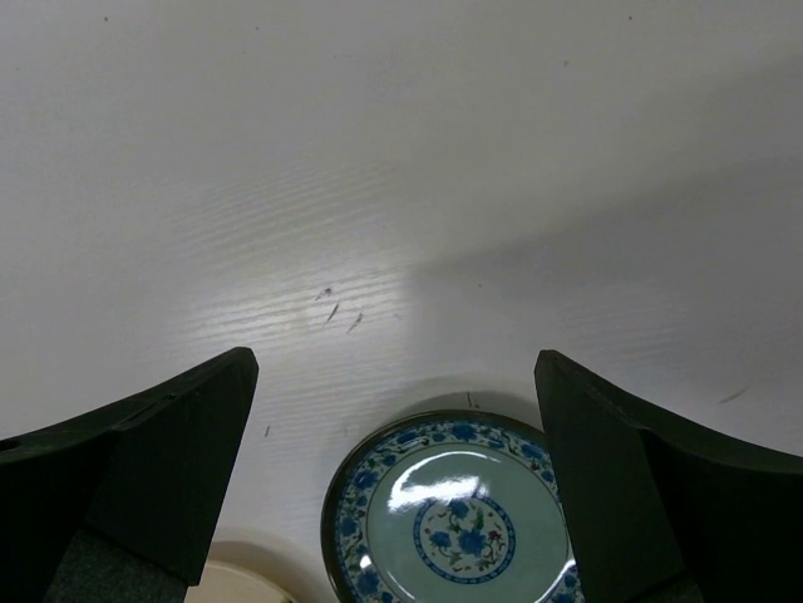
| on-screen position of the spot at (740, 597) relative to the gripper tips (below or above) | below |
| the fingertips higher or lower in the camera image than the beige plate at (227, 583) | higher |
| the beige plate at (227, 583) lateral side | left |
